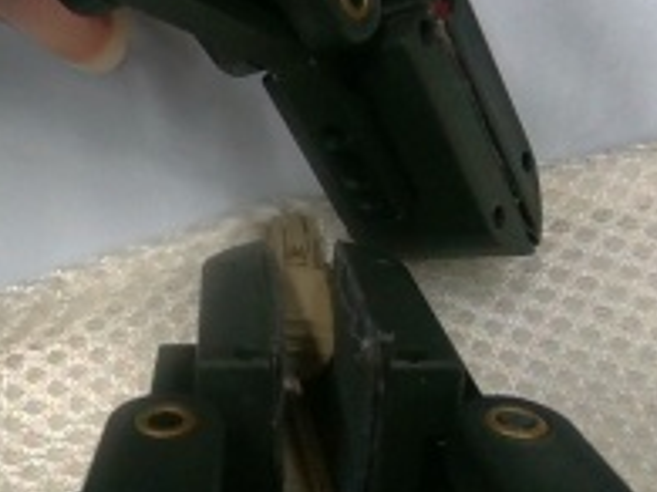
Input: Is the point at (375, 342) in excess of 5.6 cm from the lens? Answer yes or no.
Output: Yes.
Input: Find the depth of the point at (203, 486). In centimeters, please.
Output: The camera is 5.9 cm from the point at (203, 486).
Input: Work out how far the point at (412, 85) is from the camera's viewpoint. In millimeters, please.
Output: That's 92 mm.
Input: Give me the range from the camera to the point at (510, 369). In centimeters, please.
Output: Approximately 10.8 cm.
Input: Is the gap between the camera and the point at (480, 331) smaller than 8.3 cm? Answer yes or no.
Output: No.
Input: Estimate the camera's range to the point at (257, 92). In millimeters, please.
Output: 141 mm from the camera.
